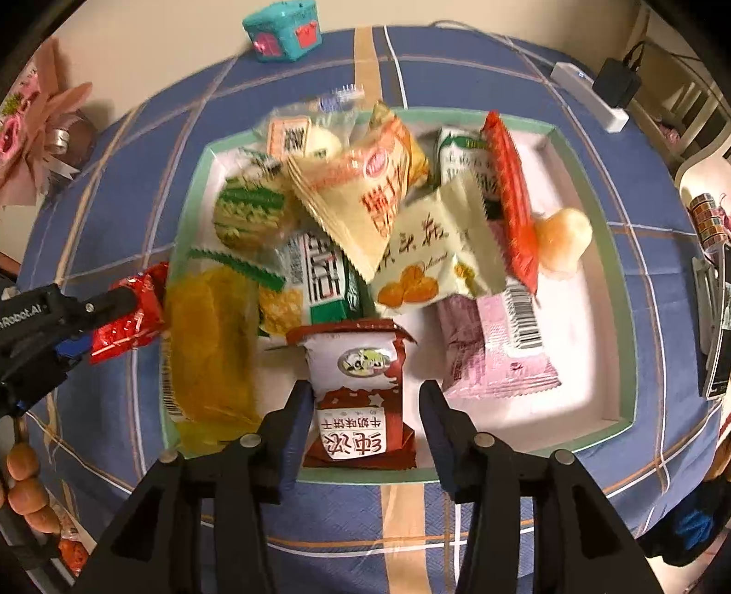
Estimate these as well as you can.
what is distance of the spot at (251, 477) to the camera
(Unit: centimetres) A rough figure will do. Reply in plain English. It's about 6 cm away.
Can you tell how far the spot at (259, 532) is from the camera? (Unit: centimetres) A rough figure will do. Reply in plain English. Approximately 4 cm.
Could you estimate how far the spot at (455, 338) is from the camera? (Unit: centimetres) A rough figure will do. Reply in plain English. The depth is 13 cm.
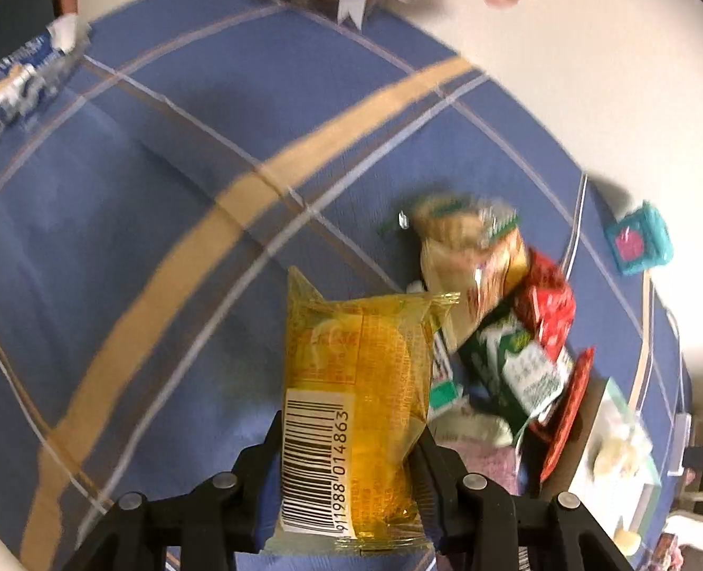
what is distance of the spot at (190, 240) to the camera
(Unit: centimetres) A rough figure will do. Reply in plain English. It's about 17 cm away.
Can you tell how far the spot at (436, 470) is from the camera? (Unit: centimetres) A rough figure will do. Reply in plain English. Approximately 8 cm.
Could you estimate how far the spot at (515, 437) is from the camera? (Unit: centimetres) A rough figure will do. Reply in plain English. The depth is 15 cm.
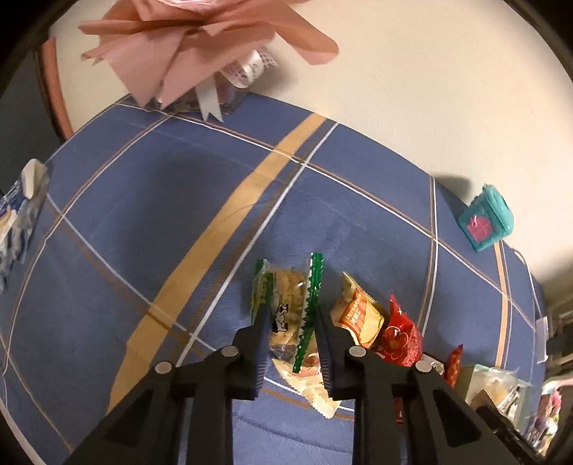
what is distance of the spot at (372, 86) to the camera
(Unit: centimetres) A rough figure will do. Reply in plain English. It's about 25 cm away.
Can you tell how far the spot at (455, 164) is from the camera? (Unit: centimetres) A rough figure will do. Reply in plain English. Approximately 28 cm.
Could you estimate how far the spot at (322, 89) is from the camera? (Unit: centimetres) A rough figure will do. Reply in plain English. The depth is 29 cm.
